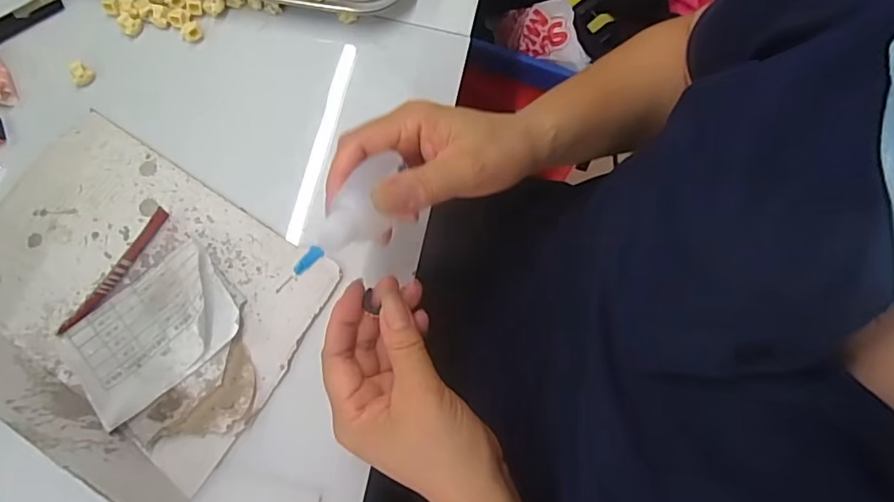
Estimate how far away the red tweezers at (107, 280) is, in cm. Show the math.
Edge pixels: (165, 210), (62, 335)
Actual span parallel to the image plane ≈ 10.9 cm
Apparent span = √((165 - 62)² + (335 - 210)²) = 162 px
Focal length ≈ 520 px
Distance from the camera = focal length · actual span / apparent span = 520 · 10.9 / 162 = 35.0 cm
